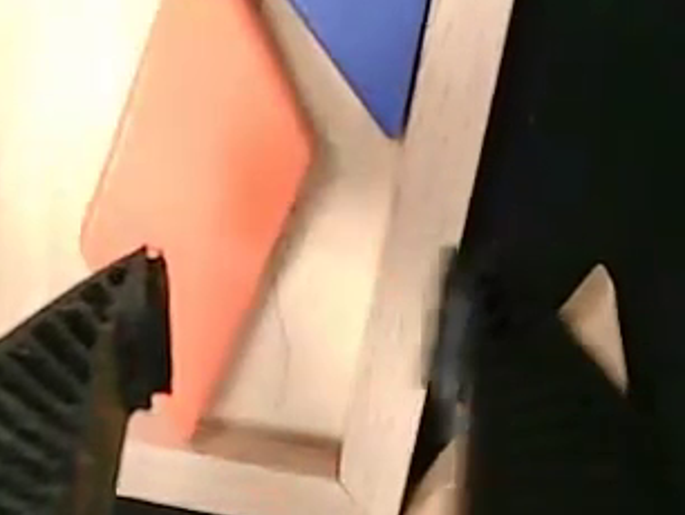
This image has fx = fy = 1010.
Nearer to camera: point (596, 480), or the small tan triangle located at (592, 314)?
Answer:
point (596, 480)
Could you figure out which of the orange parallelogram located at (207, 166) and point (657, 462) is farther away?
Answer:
the orange parallelogram located at (207, 166)
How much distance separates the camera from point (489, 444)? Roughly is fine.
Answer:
10 cm
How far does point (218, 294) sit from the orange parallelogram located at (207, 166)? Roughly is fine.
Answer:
2 cm
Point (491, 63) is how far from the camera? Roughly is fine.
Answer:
14 cm
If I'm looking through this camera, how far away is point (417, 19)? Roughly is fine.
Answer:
14 cm
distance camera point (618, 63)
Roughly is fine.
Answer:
15 cm
